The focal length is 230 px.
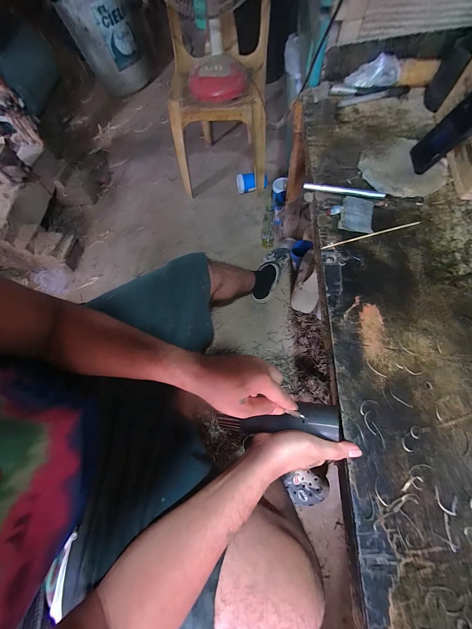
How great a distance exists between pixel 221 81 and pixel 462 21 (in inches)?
27.24

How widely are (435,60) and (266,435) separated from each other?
94.4 cm

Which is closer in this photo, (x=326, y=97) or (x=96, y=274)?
(x=326, y=97)

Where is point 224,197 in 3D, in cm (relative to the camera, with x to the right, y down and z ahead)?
(-6.1, -61.3, 121.0)

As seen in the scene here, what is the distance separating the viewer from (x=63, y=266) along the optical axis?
1.054m

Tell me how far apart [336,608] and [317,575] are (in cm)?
55.9

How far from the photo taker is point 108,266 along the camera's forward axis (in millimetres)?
1107

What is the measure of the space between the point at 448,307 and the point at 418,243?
0.131m

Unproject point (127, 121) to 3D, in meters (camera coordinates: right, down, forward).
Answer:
(-0.678, -1.205, 1.440)

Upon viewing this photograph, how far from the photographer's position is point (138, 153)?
4.590 feet

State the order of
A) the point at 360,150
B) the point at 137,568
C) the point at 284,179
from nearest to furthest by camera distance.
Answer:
the point at 137,568 → the point at 360,150 → the point at 284,179

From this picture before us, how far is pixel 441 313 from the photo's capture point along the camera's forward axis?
0.382 metres

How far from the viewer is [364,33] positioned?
573 mm

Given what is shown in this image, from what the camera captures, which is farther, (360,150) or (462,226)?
(360,150)

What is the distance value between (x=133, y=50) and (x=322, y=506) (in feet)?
8.172

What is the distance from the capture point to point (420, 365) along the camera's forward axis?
352mm

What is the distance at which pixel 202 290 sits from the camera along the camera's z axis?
1.825 feet

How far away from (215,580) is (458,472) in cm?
33.6

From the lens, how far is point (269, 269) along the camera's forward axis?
3.070ft

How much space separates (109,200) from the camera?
127.0 cm

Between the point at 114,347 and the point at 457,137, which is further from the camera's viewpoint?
the point at 457,137

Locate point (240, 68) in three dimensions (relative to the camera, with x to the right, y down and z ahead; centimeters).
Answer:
(1.7, -95.8, 90.0)

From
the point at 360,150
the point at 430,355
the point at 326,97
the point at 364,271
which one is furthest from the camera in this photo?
the point at 326,97
